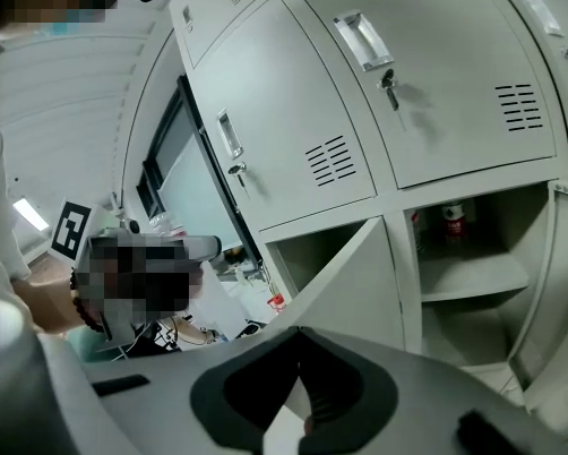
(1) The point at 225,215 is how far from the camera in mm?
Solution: 1650 mm.
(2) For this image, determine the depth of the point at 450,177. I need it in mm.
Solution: 164 mm.
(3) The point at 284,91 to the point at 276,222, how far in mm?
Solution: 240 mm.
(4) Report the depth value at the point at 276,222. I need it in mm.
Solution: 354 mm.
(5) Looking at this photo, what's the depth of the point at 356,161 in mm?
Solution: 229 mm.
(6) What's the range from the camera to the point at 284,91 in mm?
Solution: 246 mm.
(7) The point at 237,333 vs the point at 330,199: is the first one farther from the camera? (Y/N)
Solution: Y.
